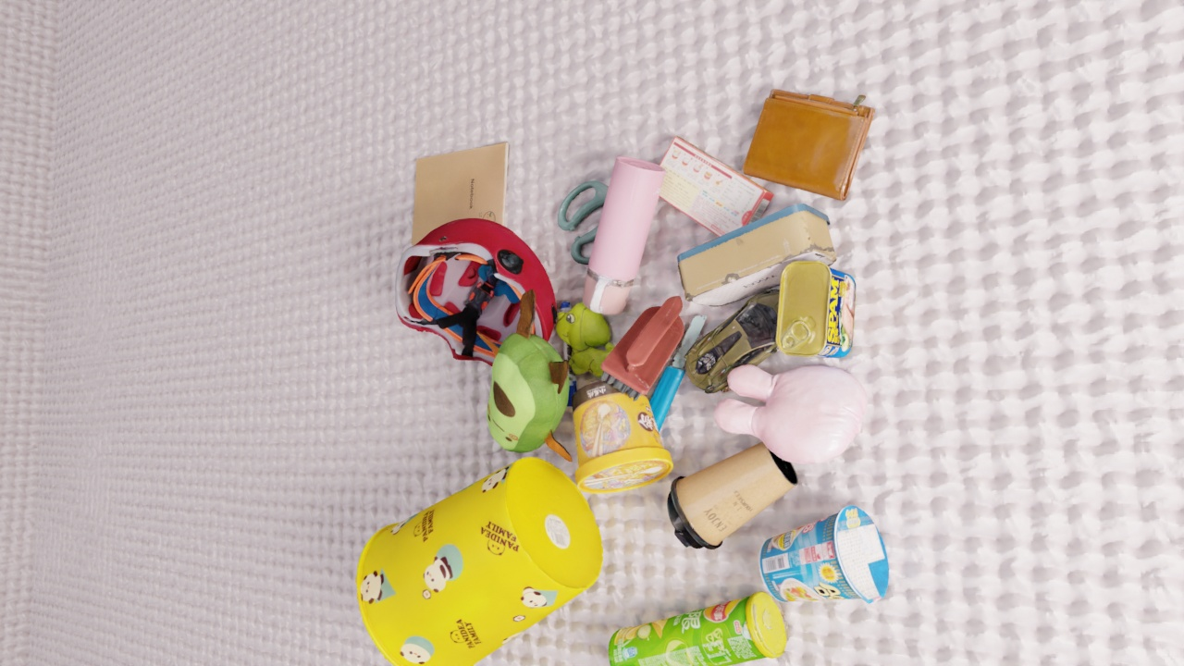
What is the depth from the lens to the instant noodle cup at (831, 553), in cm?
90.4
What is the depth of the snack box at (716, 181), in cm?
105.3
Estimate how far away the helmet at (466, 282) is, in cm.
118.7
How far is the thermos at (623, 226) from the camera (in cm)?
108.1
